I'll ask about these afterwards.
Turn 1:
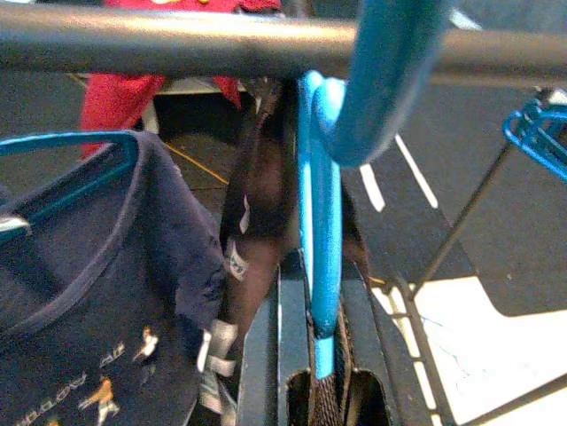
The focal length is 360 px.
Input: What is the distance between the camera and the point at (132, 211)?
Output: 28.4 cm.
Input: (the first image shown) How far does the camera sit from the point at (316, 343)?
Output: 7.7 cm.
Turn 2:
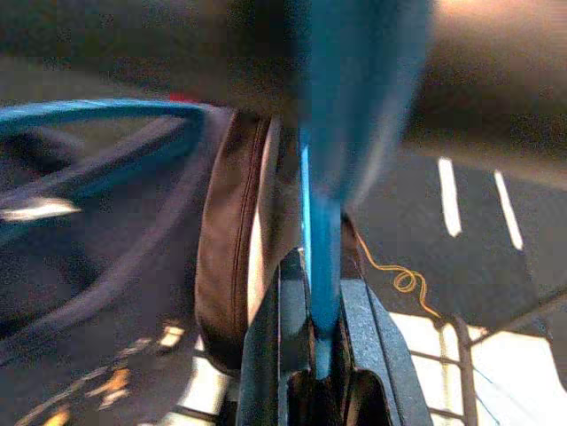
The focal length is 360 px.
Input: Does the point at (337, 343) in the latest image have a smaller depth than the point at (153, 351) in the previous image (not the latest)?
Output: Yes.
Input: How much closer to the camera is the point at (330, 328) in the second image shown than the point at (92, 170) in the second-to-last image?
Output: 19.7 cm.
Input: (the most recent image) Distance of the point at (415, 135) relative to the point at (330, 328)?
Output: 4.5 cm.
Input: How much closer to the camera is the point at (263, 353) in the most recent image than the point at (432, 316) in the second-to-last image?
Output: 89.7 cm.
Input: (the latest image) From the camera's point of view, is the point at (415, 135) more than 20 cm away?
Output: No.
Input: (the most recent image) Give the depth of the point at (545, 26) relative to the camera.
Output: 7.5 cm.
